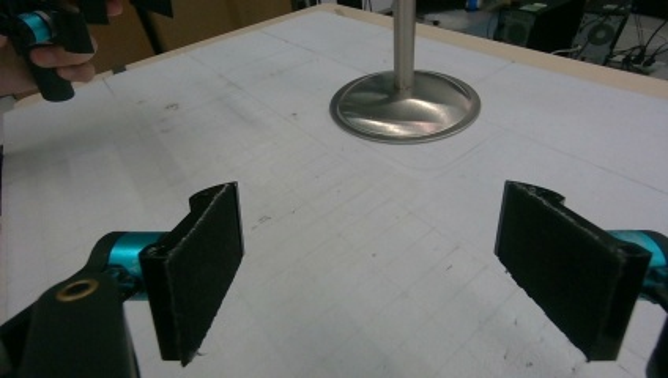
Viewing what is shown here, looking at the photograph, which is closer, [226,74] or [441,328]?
[441,328]

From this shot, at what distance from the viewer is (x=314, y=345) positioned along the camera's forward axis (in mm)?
174

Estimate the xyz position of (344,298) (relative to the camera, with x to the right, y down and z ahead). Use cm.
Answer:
(0.6, 6.2, 19.2)

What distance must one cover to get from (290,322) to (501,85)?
317mm

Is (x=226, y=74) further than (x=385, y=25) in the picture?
No

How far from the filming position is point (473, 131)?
0.298 meters

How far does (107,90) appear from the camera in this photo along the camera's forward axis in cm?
45.9

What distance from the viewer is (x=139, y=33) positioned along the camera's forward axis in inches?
57.39

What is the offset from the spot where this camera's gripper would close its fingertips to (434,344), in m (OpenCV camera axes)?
(0.041, 0.070, 0.056)

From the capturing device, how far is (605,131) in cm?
27.8

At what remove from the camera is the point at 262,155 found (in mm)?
305

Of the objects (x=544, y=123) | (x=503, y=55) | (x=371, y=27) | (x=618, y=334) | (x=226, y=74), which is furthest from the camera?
(x=371, y=27)

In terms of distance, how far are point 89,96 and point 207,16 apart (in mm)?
1348

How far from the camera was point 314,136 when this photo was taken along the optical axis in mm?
319

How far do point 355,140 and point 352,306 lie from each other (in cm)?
16.0

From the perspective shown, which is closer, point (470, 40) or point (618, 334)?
point (618, 334)

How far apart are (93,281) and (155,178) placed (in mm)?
262

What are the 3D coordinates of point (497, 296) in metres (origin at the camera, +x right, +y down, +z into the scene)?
(0.087, 0.058, 0.182)

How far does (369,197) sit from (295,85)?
213 mm

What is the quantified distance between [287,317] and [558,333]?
0.136 meters

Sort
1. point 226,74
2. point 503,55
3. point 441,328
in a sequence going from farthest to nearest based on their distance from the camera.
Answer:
1. point 226,74
2. point 503,55
3. point 441,328

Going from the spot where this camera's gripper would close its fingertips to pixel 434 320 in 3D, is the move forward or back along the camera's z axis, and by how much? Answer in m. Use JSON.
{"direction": "forward", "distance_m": 0.064}

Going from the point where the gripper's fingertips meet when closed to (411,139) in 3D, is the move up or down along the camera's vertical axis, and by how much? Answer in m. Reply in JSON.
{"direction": "up", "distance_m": 0.049}

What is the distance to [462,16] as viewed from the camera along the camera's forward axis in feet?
8.392

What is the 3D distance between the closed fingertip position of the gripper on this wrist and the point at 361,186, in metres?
0.148

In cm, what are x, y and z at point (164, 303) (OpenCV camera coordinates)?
(-3.3, 2.2, 6.6)

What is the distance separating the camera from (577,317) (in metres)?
0.072
